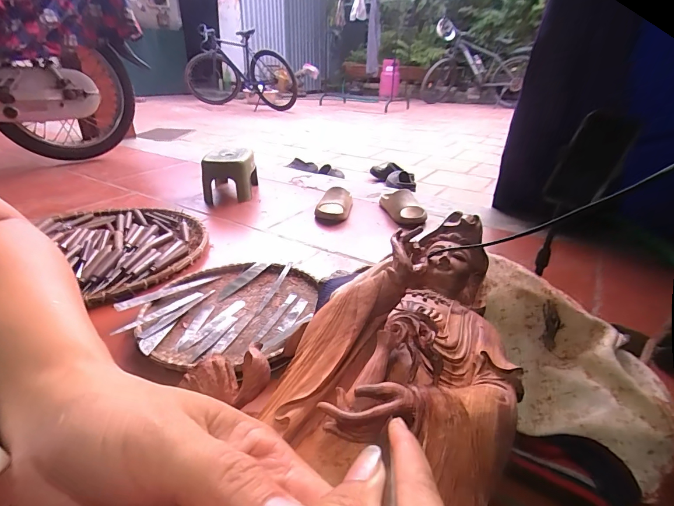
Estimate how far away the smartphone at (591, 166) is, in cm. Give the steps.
Edges: (617, 114), (564, 209)
Real size parallel to the image plane ~ 17.9 cm
Apparent size = sqrt((617 - 564)**2 + (209 - 114)**2) = 109 px
Focal length ~ 380 px
Distance from the camera = focal length * real size / apparent size = 380 * 17.9 / 109 = 62.4 cm
